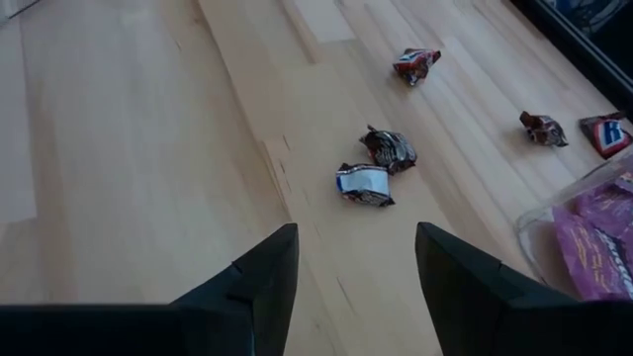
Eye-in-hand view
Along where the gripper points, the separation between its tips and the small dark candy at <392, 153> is 5.0in.
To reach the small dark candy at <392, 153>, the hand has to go right.
